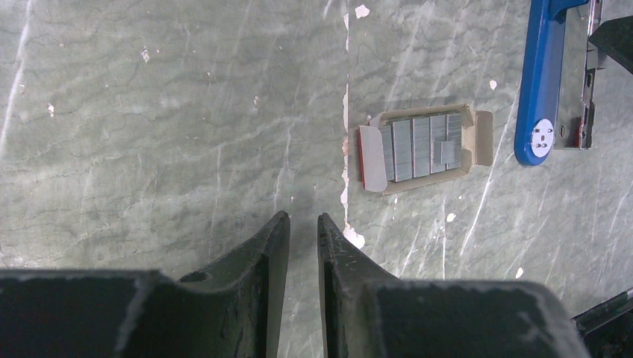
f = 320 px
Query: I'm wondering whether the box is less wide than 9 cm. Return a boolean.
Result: true
